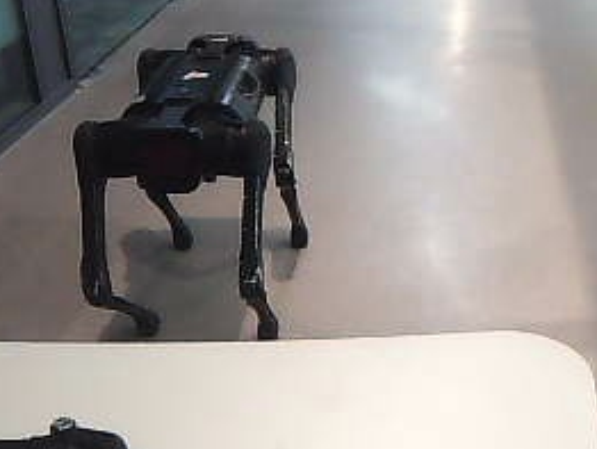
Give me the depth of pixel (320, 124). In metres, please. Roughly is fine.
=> Estimated at 3.25 m.
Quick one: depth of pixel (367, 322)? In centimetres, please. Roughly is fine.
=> Its depth is about 207 cm.
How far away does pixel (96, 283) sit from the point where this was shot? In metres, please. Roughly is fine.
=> 1.83 m from the camera.
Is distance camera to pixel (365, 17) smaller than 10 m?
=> Yes
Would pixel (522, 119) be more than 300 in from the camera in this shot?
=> No
